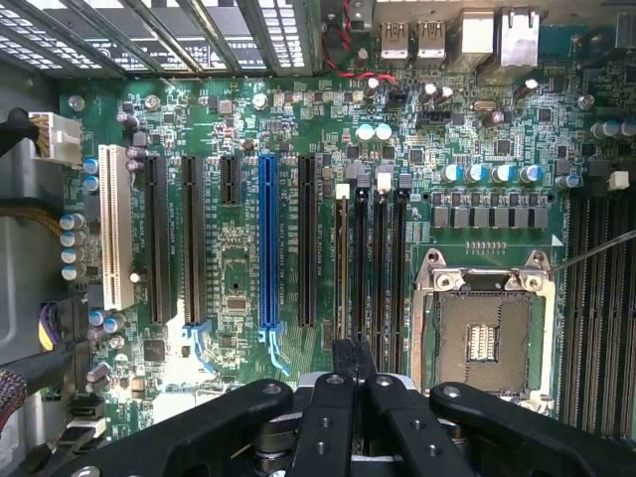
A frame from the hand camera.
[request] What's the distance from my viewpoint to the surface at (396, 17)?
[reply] The surface at (396, 17) sits about 178 mm away.
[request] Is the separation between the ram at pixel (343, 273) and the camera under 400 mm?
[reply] yep
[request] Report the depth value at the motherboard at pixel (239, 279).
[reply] Close to 214 mm.
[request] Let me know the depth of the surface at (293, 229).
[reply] It's about 210 mm away.
